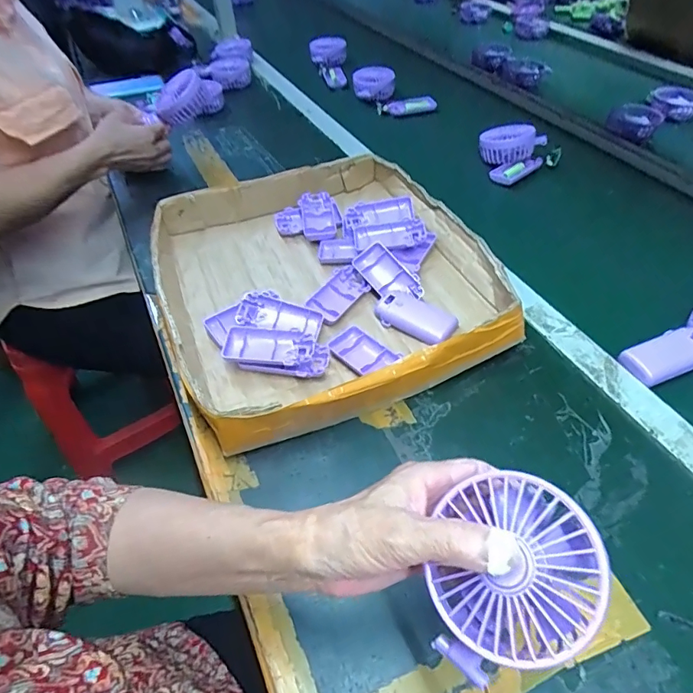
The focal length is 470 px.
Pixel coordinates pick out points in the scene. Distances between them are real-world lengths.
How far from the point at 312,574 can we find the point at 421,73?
4.003 feet

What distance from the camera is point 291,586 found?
0.272 meters

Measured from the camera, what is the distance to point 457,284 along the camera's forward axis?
59.0cm

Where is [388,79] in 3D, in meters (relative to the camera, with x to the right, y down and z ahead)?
(0.095, -0.596, 1.054)

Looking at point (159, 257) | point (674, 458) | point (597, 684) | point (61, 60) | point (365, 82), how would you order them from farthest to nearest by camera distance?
point (365, 82), point (61, 60), point (159, 257), point (674, 458), point (597, 684)

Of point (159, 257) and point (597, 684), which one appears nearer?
point (597, 684)

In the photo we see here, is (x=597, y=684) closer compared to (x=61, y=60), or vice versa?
(x=597, y=684)

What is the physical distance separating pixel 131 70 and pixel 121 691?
139.2cm

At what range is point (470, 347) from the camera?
18.57 inches

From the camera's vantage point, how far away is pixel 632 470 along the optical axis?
437 millimetres

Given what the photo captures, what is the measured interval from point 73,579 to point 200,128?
2.797 feet

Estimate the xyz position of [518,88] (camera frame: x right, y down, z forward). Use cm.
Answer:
(39.9, -59.7, 108.9)

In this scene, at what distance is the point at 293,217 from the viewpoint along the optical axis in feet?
2.317

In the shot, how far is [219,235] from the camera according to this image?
28.00 inches

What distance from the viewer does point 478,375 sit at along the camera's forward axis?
0.509 meters

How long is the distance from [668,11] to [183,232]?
52.17 inches

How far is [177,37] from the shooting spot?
118.7 cm

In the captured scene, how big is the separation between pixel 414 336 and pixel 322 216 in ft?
0.879

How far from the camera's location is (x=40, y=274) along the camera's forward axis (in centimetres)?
81.1

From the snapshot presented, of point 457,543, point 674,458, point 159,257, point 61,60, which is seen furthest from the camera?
point 61,60

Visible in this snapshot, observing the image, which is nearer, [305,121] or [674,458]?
[674,458]

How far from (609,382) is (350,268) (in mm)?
328

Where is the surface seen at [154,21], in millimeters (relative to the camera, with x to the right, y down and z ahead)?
(-577, -980, 1418)
